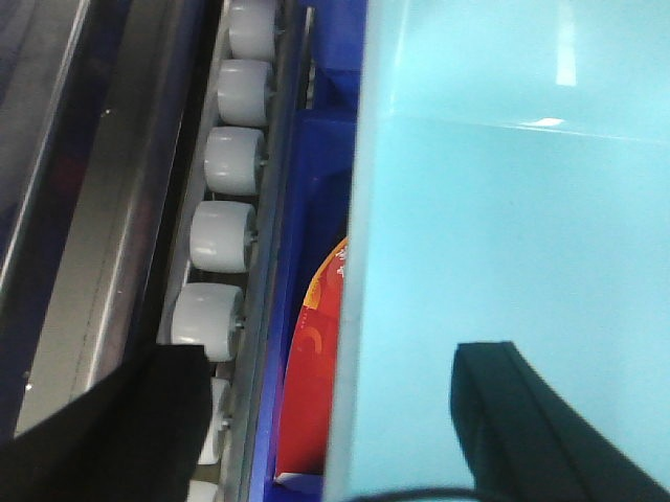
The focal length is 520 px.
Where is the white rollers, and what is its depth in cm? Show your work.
Position in the image: (225, 235)
Edges: (222, 201), (222, 272)
Apparent size = 272 - 201 = 71 px
Physical size ≈ 3.3 cm
Distance from the camera = focal length * physical size / apparent size = 520 * 3.3 / 71 = 24.2 cm
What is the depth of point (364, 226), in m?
0.124
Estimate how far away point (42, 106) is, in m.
0.237
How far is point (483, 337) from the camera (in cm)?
21.4
